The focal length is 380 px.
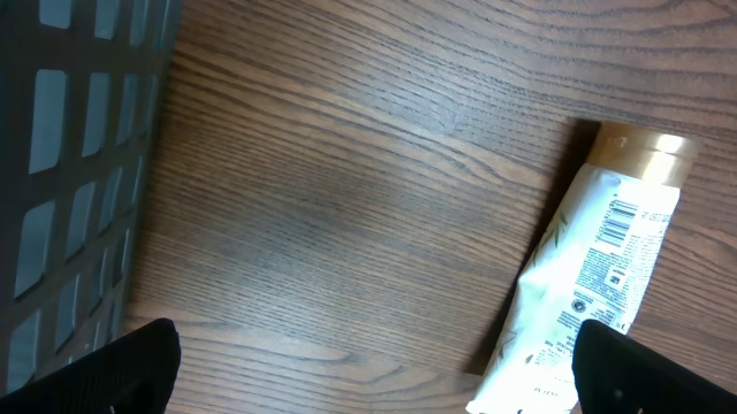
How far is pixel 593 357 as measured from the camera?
82 mm

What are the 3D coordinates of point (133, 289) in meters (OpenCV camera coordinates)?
(-0.153, 0.052, 0.239)

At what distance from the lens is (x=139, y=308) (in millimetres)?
243

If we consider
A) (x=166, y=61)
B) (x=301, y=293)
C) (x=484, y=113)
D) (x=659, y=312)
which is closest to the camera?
(x=166, y=61)

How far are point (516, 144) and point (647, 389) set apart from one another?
186 millimetres

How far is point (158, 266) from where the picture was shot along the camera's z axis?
0.24 metres

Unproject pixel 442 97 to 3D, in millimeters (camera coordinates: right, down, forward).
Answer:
(43, -66, 221)

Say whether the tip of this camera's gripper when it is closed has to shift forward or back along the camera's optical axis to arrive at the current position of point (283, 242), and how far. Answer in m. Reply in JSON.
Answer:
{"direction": "forward", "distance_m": 0.143}

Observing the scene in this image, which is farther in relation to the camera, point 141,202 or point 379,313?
point 379,313

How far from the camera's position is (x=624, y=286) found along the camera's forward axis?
225 millimetres

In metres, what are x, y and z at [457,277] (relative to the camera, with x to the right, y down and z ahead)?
(0.060, 0.048, 0.256)

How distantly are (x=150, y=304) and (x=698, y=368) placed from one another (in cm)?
41.6

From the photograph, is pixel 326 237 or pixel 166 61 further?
pixel 326 237

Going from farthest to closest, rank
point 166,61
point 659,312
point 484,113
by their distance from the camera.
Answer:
point 659,312 > point 484,113 > point 166,61

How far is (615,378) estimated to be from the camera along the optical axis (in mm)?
74

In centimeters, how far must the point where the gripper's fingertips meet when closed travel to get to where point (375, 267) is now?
15.3

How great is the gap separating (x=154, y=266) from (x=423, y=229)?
0.17 m

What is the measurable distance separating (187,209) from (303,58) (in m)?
0.12

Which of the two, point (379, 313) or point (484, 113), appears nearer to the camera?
point (484, 113)

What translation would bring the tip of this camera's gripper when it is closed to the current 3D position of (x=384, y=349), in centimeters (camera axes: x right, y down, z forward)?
(1.1, 6.7, 17.2)

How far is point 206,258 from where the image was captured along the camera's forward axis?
0.777 ft

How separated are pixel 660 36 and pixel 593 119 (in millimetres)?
59

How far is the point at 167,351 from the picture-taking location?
91 mm

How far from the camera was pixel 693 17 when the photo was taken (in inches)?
8.65

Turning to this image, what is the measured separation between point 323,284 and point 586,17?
22.8cm

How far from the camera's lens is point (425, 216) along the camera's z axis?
0.792 feet

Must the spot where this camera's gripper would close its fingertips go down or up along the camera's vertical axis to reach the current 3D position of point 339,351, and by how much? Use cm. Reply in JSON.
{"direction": "down", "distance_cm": 6.8}
